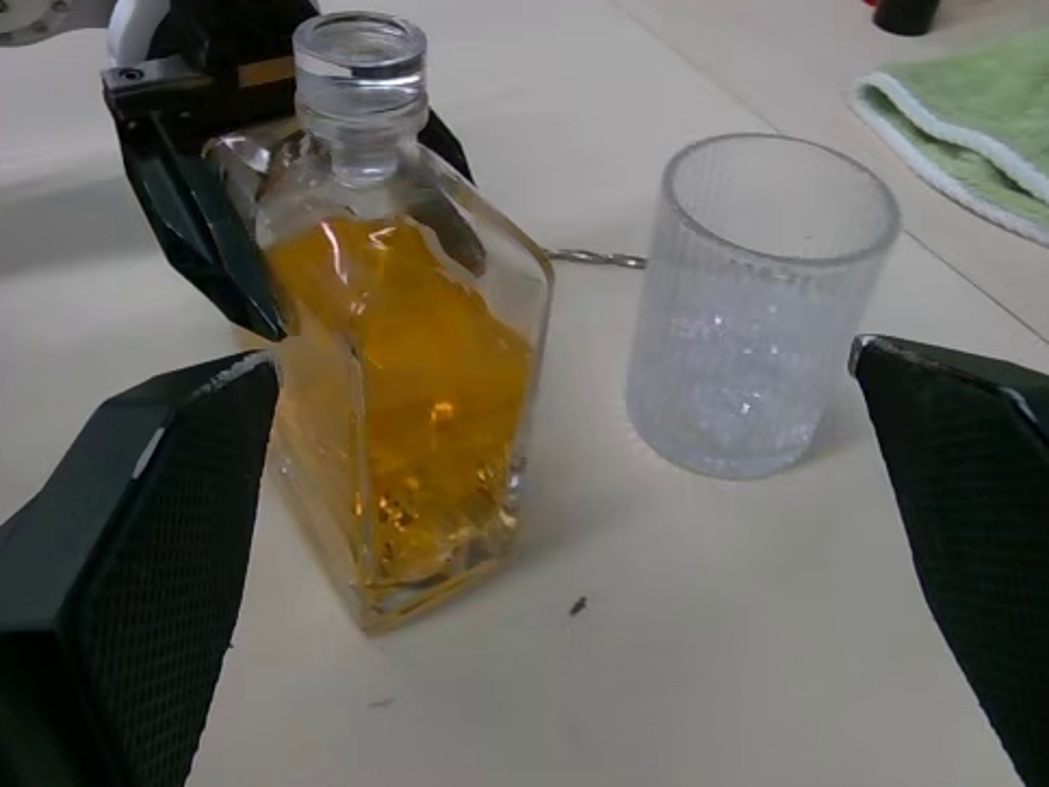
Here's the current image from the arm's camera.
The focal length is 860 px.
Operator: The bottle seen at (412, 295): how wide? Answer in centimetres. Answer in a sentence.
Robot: The physical width of the bottle seen at (412, 295) comes out to 5.9 cm.
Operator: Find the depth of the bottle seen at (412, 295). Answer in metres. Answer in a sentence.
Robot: In this image, the depth of the bottle seen at (412, 295) is roughly 0.182 m.
